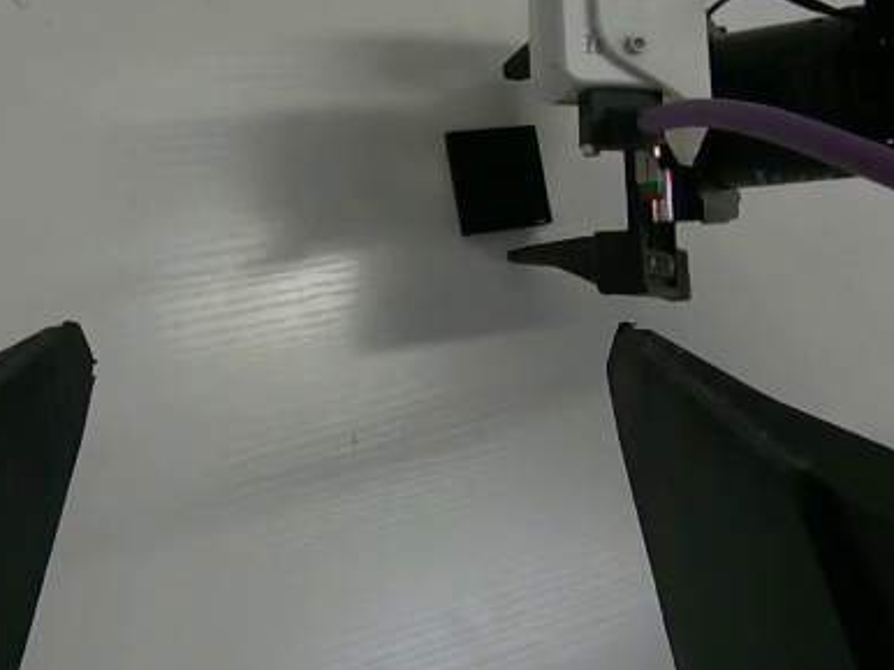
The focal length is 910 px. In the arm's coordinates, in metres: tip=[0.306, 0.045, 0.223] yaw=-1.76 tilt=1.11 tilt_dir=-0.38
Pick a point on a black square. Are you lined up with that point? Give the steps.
Black square: at (499, 179)
Spot straight below the gripper: (164, 396)
Gap right in the image ≈ 0.148 m
Gap up in the image ≈ 0.101 m
Image right, in the arm's axes = (cos(yaw), sin(yaw)) = (cos(-1.76), sin(-1.76)) = (-0.188, -0.982)
Image up, in the arm's axes = (-sin(yaw), cos(yaw)) = (0.982, -0.188)
Move = gap right × image right + gap up × image up = 0.148 × (-0.188, -0.982) + 0.101 × (0.982, -0.188) = (0.071, -0.164) m
New position = tip + move = (0.306, 0.045) + (0.071, -0.164) = (0.377, -0.119) m
Distance to move = √(0.071² + (-0.164)²) = 0.179 m
Lined up (within 0.02 m)? 0.179 ≥ 0.02, so no
